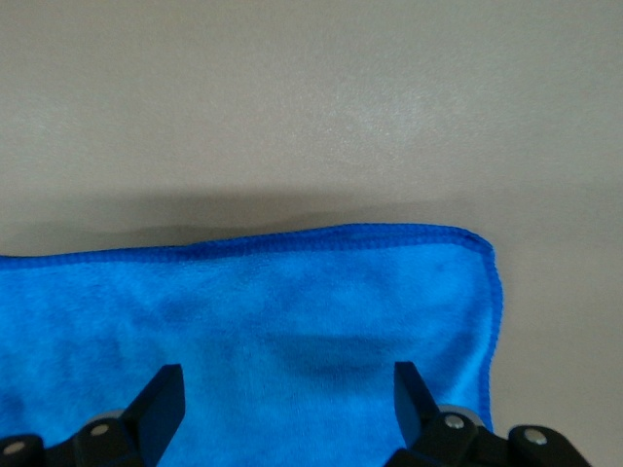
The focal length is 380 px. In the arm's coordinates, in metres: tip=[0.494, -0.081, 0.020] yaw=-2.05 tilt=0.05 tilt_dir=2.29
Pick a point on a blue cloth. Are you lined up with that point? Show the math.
Blue cloth: at (286, 328)
Going straight down, the gripper lands at: (292, 347)
Offset right in the image ≈ -0.003 m
Offset up in the image ≈ 0.010 m
Image right, in the arm's axes = (cos(yaw), sin(yaw)) = (cos(-2.05), sin(-2.05)) = (-0.461, -0.887)
Image up, in the arm's axes = (-sin(yaw), cos(yaw)) = (0.887, -0.461)
Move = offset right · image right + offset up · image up = -0.003 · (-0.461, -0.887) + 0.010 · (0.887, -0.461) = (0.010, -0.002) m
Target = tip + move = (0.494, -0.081) + (0.010, -0.002) = (0.504, -0.083) m
Distance to move = √(0.010² + (-0.002)²) = 0.010 m
Lined up (within 0.02 m)? 0.010 < 0.02, so yes
